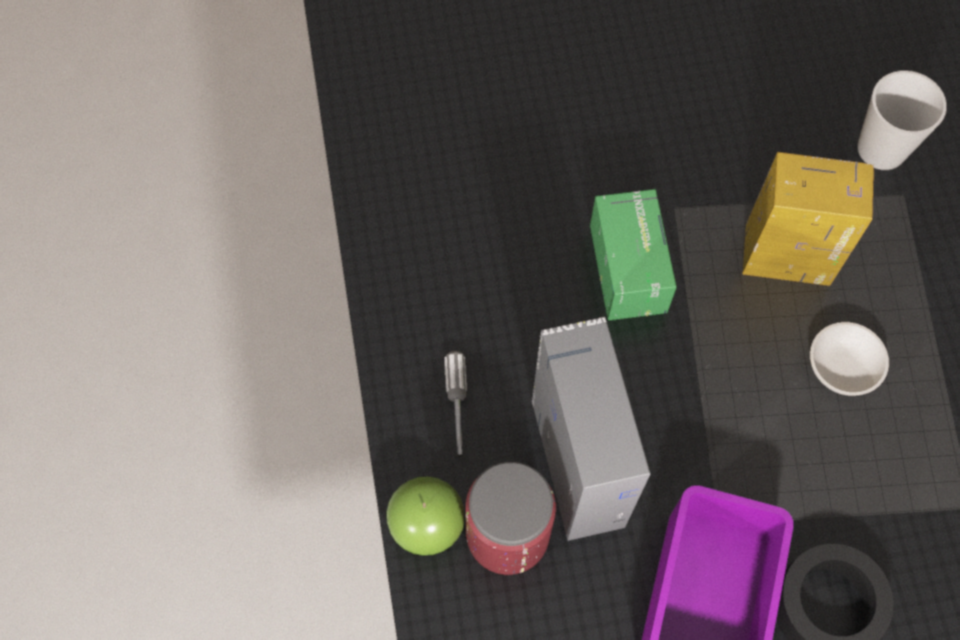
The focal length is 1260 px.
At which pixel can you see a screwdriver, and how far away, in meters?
[456, 388], 1.370 meters

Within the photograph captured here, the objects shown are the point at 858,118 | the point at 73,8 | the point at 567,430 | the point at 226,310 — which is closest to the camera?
the point at 567,430

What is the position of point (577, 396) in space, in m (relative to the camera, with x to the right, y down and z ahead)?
(0.090, 0.071, 1.166)

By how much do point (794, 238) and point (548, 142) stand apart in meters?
0.327

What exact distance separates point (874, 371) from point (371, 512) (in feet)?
3.776

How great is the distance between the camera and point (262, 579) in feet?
7.403

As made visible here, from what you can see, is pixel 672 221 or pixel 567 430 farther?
pixel 672 221

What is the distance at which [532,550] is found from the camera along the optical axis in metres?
1.227

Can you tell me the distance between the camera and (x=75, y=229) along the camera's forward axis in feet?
8.275

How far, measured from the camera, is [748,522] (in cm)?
130.0

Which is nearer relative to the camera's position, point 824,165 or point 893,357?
point 824,165

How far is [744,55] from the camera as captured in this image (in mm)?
1560

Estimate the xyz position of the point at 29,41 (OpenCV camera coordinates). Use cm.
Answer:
(-96.1, -59.4, 269.3)

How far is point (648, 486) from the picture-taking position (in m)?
1.350

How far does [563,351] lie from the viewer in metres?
1.183

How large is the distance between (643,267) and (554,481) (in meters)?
0.250

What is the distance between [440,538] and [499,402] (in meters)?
0.185

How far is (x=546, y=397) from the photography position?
49.48 inches
